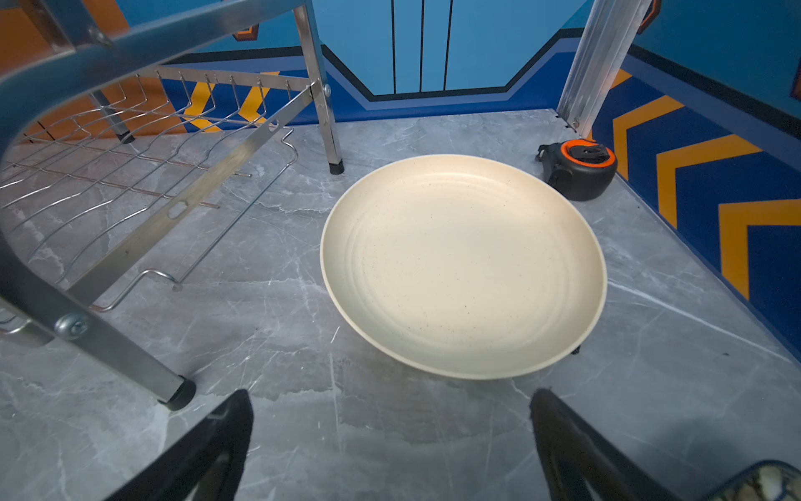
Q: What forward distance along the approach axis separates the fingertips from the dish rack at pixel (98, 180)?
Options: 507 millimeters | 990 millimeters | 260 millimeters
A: 260 millimeters
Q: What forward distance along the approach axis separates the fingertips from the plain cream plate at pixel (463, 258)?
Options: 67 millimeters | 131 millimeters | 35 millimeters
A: 131 millimeters
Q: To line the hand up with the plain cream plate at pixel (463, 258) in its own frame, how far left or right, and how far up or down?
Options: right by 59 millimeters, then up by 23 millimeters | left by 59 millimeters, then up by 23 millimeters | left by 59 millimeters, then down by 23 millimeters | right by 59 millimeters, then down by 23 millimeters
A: right by 59 millimeters, then down by 23 millimeters
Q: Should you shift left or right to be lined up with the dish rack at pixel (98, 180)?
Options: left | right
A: left
